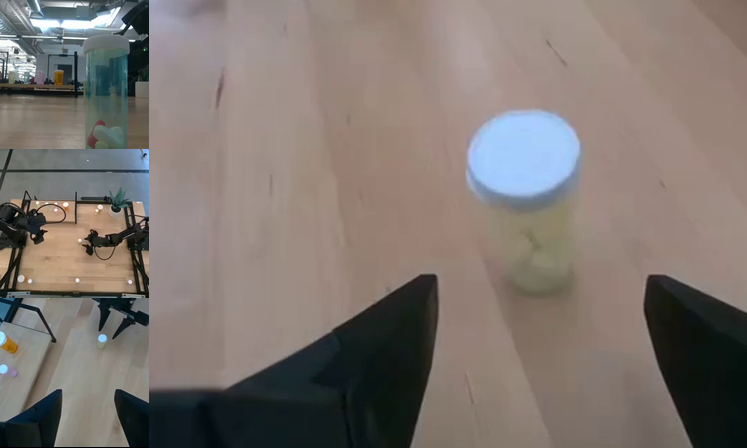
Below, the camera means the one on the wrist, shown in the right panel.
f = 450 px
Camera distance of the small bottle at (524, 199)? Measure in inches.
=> 4.1 inches
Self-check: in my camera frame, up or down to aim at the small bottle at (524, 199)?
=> Up
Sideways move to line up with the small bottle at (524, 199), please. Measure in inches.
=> Left: 0.3 inches
